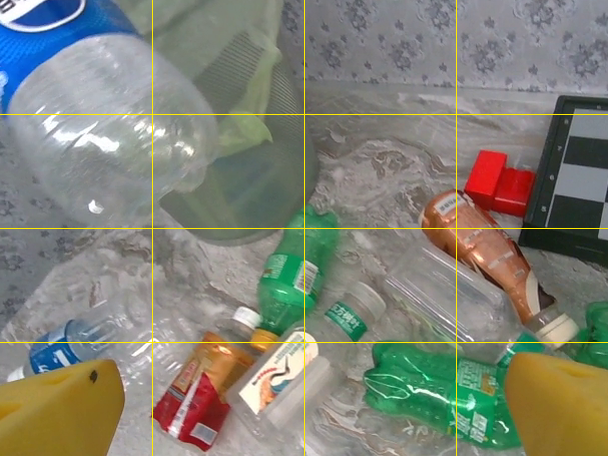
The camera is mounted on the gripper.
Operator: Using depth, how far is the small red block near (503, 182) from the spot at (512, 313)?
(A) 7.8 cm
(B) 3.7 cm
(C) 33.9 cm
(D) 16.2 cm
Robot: (D)
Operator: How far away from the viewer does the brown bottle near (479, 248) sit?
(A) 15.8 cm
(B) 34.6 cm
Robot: (B)
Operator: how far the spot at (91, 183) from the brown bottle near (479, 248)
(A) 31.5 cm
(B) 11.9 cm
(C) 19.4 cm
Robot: (A)
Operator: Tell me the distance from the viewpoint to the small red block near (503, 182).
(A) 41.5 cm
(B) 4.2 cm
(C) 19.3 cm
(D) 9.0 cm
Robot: (A)
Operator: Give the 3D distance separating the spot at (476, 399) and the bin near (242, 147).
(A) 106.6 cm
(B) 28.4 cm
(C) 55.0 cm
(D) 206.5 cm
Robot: (B)
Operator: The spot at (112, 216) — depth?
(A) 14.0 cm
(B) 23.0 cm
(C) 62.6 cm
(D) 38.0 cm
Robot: (A)
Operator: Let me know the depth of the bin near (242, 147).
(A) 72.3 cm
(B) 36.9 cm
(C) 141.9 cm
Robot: (B)
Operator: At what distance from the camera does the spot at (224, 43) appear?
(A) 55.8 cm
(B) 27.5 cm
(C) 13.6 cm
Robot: (B)
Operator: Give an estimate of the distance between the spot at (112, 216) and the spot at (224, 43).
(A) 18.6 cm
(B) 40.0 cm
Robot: (A)
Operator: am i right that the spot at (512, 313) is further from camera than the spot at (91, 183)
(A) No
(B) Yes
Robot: (B)
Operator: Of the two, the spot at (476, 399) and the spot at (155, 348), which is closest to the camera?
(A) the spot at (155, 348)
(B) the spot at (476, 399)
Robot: (B)
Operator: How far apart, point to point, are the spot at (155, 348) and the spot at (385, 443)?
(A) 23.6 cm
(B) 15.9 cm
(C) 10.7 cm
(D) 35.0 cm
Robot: (A)
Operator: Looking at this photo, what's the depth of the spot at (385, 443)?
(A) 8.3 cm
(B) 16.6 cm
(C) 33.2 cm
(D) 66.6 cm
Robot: (C)
